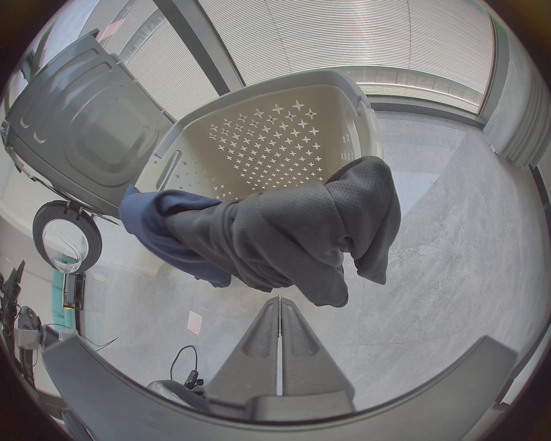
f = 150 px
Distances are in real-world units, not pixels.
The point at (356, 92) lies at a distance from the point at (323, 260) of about one hundred seventy-six millimetres.
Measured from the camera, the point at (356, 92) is one hundred sixteen millimetres away.
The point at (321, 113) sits two hundred twenty-four millimetres from the camera.
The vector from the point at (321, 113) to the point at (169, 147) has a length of three hundred twenty-eight millimetres.
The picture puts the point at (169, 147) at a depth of two hundred seventy-two millimetres.
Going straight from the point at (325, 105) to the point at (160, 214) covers three hundred five millimetres.
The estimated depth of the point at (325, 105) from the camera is two hundred four millimetres.
